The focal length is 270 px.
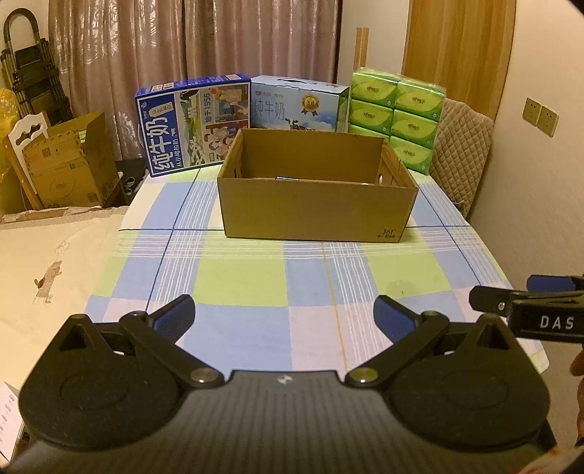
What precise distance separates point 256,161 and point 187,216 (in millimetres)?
206

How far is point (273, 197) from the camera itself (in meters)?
0.435

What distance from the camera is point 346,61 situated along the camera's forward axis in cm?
120.8

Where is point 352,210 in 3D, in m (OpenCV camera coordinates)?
(0.113, -0.034, 0.449)

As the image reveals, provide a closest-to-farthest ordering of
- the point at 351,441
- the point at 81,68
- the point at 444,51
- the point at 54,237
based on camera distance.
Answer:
the point at 351,441, the point at 444,51, the point at 54,237, the point at 81,68

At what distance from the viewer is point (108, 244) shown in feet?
2.703

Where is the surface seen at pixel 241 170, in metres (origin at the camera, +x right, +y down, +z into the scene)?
(-0.103, -0.141, 0.619)

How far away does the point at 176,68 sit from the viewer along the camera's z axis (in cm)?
130.6

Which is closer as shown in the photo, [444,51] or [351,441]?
[351,441]

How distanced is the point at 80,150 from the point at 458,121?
150.9 cm

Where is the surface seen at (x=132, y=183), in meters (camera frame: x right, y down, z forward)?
(-0.925, -0.289, 1.439)

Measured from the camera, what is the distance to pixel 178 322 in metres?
0.114

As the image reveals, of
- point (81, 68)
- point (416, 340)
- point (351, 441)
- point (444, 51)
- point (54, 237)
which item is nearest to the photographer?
point (351, 441)

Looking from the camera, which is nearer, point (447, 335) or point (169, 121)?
point (447, 335)

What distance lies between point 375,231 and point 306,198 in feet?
0.495

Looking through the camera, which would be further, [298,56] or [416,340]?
[298,56]

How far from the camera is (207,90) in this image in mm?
555

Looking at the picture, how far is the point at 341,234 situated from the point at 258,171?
272mm

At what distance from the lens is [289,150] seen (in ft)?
1.970

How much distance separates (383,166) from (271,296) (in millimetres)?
391

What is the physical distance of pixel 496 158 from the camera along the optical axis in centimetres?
85.0

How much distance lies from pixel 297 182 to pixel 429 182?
18.86 inches

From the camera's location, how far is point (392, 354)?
0.067m
